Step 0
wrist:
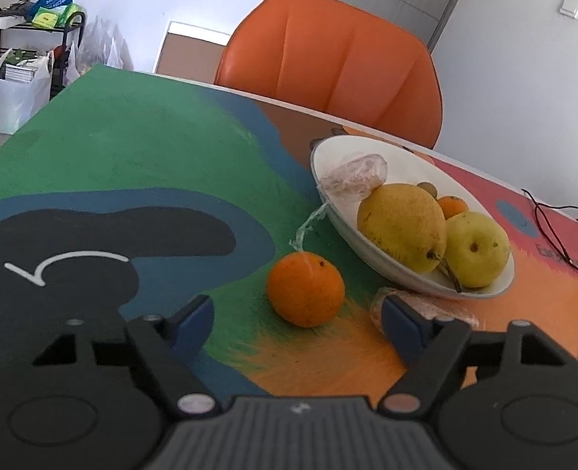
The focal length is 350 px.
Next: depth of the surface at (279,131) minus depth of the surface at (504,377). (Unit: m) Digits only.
0.32
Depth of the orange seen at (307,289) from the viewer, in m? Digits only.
0.18
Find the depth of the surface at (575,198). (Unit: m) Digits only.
0.81
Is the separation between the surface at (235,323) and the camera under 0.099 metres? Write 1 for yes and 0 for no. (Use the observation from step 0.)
0
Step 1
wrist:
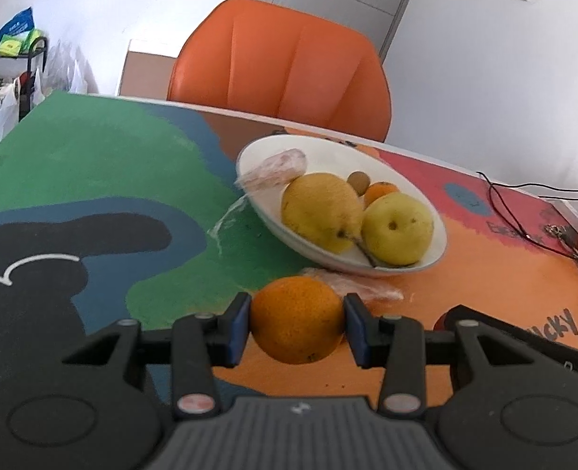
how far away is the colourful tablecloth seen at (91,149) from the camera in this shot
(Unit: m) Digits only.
0.30
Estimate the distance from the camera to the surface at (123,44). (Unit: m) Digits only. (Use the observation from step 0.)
1.49
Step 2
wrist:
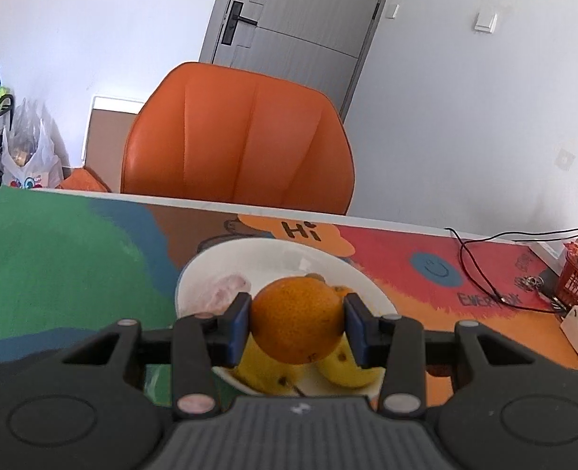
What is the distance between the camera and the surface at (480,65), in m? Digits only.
1.04
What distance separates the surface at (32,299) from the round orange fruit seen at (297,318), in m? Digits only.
0.26
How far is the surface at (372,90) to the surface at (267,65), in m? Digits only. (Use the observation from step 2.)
0.57
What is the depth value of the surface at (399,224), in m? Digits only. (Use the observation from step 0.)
0.21
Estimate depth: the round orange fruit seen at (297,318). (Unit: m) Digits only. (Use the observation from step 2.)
0.13
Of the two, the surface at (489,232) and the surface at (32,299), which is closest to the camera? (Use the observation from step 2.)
surface at (32,299)
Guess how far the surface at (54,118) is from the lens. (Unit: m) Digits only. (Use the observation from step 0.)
0.26
